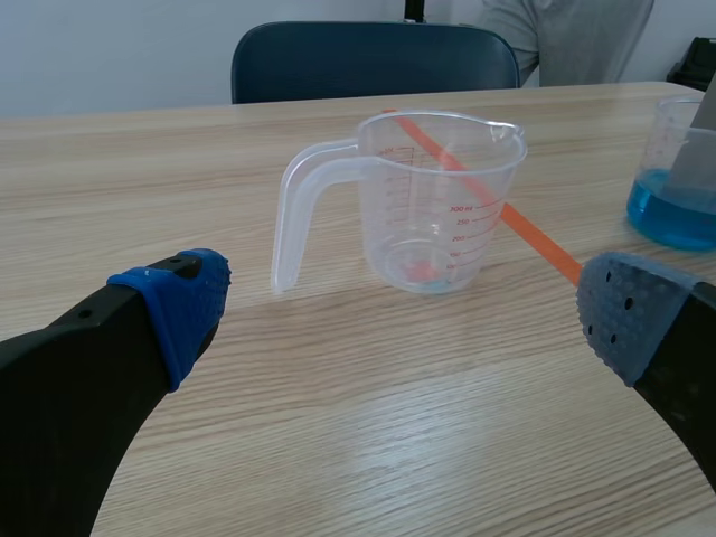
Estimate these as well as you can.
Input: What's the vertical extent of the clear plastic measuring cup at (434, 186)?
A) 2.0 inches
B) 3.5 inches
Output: B)
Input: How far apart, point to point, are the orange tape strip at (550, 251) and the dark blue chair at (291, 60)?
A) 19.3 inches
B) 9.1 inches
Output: A)
